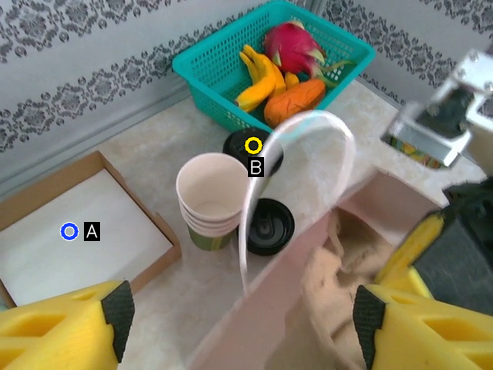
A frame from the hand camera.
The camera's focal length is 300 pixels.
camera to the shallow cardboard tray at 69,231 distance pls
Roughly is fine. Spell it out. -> Forty-five centimetres.
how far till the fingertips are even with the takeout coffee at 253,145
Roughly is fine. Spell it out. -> Thirty-five centimetres.
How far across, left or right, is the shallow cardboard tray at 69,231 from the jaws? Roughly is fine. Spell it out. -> Twenty-six centimetres left.
